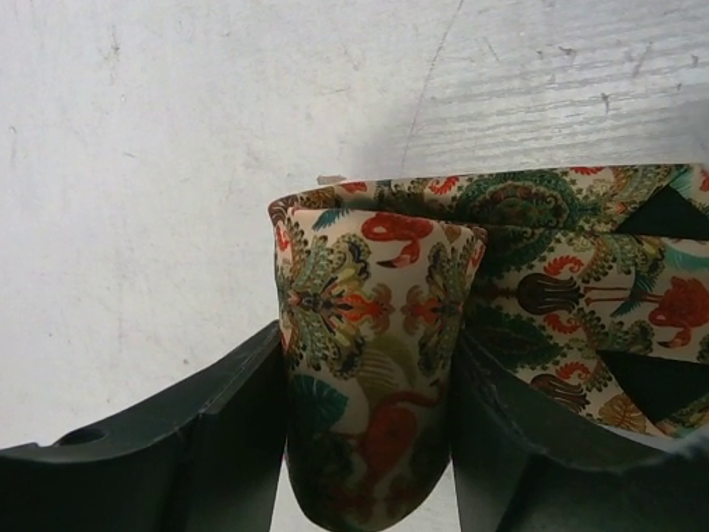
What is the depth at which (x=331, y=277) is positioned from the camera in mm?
110

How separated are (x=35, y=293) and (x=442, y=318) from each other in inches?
11.55

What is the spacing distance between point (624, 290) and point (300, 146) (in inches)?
4.84

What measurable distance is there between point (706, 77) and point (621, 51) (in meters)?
0.02

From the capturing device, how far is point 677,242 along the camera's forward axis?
0.456 feet

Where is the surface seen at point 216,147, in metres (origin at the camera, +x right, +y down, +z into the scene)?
(-0.056, -0.048, 0.229)

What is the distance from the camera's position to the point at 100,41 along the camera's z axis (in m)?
0.25

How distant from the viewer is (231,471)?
0.09 meters

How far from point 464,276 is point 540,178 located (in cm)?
5.4

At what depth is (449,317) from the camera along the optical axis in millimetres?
117

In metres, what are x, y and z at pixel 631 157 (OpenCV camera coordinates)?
(0.077, -0.030, 0.149)

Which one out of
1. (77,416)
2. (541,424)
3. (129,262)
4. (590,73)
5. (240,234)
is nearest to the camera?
(541,424)

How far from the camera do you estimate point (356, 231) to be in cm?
10.8

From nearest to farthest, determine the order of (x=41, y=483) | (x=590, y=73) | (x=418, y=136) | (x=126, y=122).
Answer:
(x=41, y=483), (x=590, y=73), (x=418, y=136), (x=126, y=122)

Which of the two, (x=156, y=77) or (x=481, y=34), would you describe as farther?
(x=156, y=77)

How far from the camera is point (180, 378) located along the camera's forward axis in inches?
10.75

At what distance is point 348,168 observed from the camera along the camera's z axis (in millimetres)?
198

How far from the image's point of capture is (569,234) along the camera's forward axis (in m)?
0.15

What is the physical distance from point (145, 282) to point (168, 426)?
205 mm

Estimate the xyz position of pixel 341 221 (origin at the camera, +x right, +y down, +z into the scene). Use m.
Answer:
(-0.002, -0.009, 0.109)

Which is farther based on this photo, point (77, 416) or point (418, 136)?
point (77, 416)

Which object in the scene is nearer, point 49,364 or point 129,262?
point 129,262

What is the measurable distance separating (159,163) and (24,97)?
101mm
